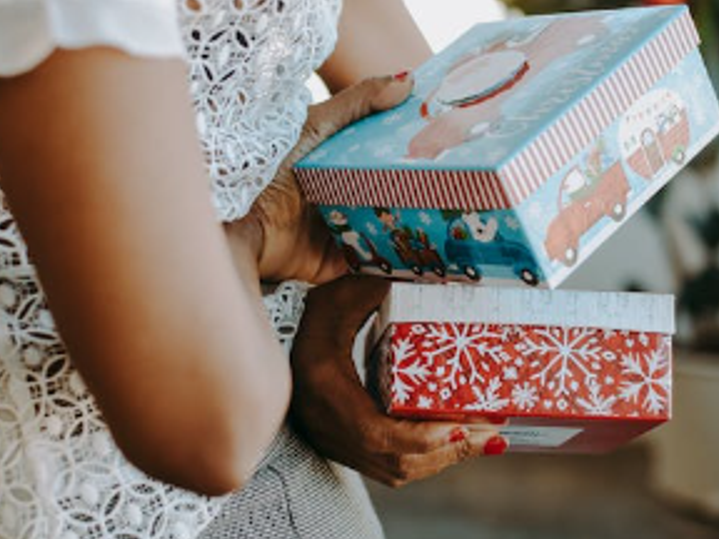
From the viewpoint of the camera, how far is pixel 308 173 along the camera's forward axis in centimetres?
75

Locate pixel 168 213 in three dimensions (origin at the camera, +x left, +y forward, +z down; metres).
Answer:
(0.07, 0.56, -0.02)

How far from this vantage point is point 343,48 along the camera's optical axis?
929 millimetres

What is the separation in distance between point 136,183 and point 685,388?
273 centimetres

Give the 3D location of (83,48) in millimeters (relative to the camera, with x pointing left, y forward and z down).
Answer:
(102, 548, -82)

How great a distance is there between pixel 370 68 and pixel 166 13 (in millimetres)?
383

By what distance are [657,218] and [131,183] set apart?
9.27ft

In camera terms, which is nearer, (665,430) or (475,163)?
(475,163)

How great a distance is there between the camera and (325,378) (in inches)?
30.0

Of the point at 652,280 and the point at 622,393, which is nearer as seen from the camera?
the point at 622,393

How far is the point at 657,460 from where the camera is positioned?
341cm

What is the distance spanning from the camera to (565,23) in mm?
805

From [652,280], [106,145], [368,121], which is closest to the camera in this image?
[106,145]

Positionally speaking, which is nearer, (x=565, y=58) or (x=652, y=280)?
(x=565, y=58)

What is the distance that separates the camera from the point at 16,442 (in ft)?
2.32

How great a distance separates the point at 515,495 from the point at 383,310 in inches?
109

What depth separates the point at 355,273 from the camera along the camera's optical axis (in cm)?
79

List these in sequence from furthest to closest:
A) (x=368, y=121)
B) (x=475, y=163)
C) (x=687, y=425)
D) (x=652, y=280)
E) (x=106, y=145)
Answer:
(x=652, y=280) → (x=687, y=425) → (x=368, y=121) → (x=475, y=163) → (x=106, y=145)

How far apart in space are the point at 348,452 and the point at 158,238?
25 cm

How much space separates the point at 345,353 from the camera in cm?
77

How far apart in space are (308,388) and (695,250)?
312 centimetres

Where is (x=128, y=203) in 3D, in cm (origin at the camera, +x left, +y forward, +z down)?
(9, 56, -2)

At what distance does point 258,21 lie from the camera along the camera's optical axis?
70 centimetres
